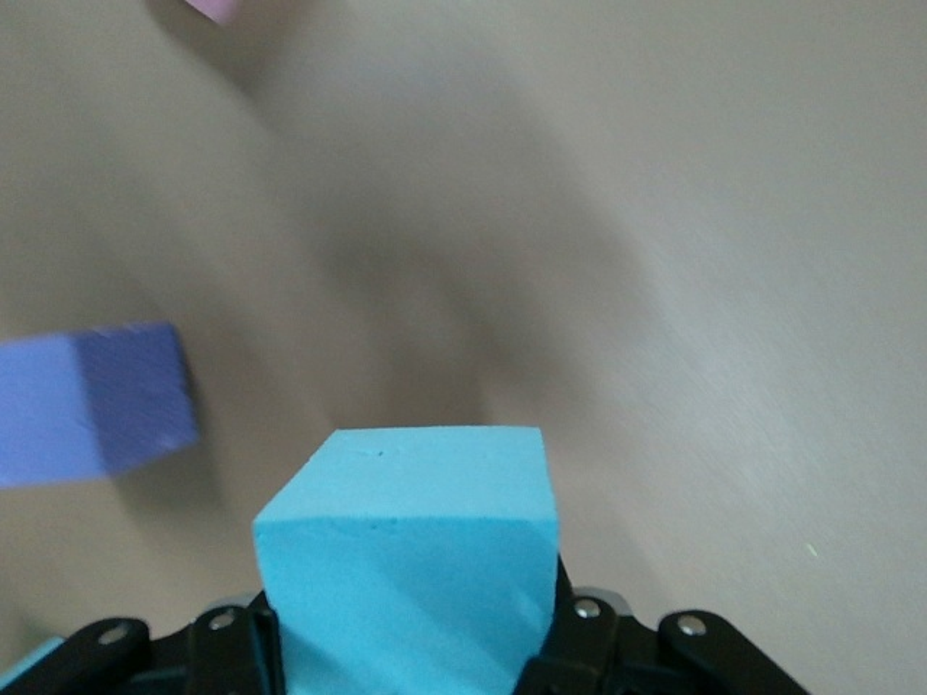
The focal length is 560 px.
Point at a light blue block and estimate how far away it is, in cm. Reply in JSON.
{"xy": [407, 549], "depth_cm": 10.6}
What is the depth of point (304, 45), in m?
0.240
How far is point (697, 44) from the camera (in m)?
0.210
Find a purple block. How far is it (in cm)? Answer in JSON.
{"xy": [94, 401], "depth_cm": 22.0}
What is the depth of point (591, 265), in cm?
22.8
